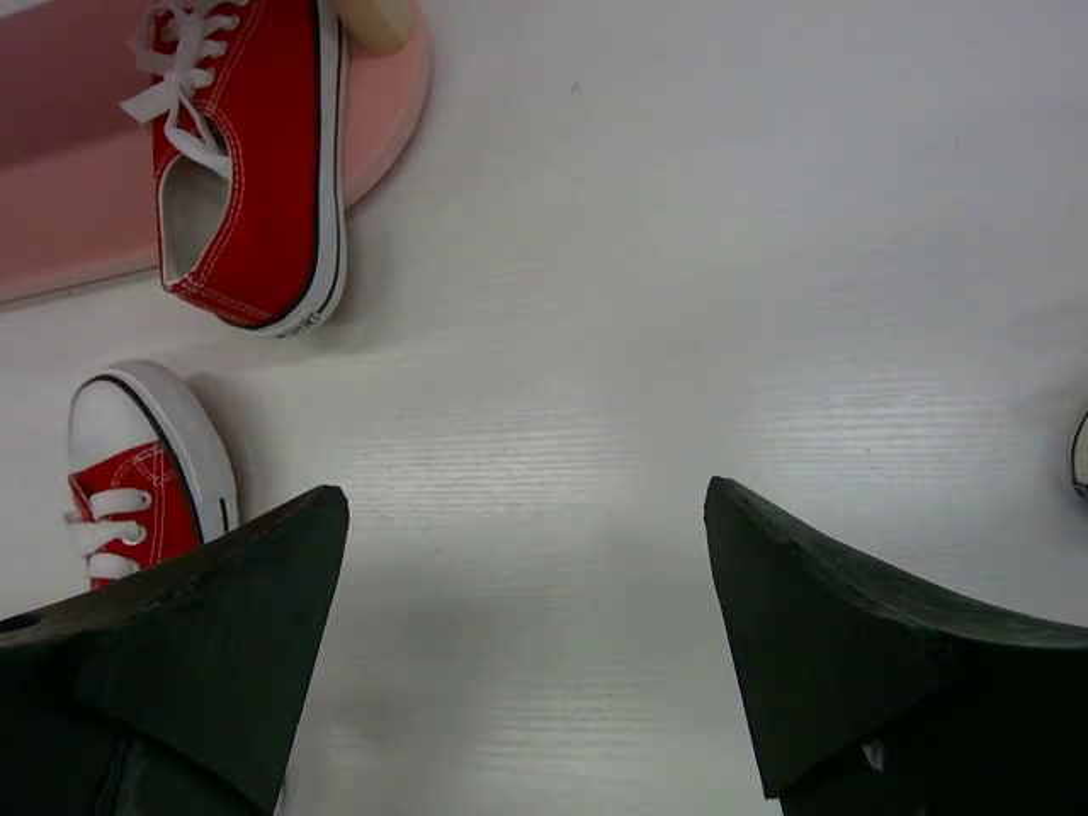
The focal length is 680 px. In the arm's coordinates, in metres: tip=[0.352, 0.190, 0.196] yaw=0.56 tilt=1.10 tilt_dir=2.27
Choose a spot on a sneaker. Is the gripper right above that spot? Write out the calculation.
Sneaker: at (148, 466)
Going straight down, the gripper lands at: (632, 527)
Gap right in the picture ≈ -0.222 m
Gap up in the picture ≈ 0.030 m
Picture right, in the arm's axes = (cos(yaw), sin(yaw)) = (cos(0.56), sin(0.56)) = (0.847, 0.531)
Picture up, in the arm's axes = (-sin(yaw), cos(yaw)) = (-0.531, 0.847)
Move = gap right * picture right + gap up * picture up = -0.222 * (0.847, 0.531) + 0.030 * (-0.531, 0.847) = (-0.204, -0.092) m
New position = tip + move = (0.352, 0.190) + (-0.204, -0.092) = (0.148, 0.098) m
Length of the move = sqrt((-0.204)^2 + (-0.092)^2) = 0.224 m
Lined up (within 0.02 m)? 0.224 >= 0.02, so no
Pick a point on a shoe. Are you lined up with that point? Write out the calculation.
Shoe: at (243, 102)
Going straight down, the gripper lands at: (632, 527)
Gap right in the picture ≈ -0.146 m
Gap up in the picture ≈ 0.178 m
Picture right, in the arm's axes = (cos(yaw), sin(yaw)) = (cos(0.56), sin(0.56)) = (0.847, 0.531)
Picture up, in the arm's axes = (-sin(yaw), cos(yaw)) = (-0.531, 0.847)
Move = gap right * picture right + gap up * picture up = -0.146 * (0.847, 0.531) + 0.178 * (-0.531, 0.847) = (-0.218, 0.073) m
New position = tip + move = (0.352, 0.190) + (-0.218, 0.073) = (0.134, 0.263) m
Length of the move = sqrt((-0.218)^2 + 0.073^2) = 0.230 m
Lined up (within 0.02 m)? 0.230 >= 0.02, so no
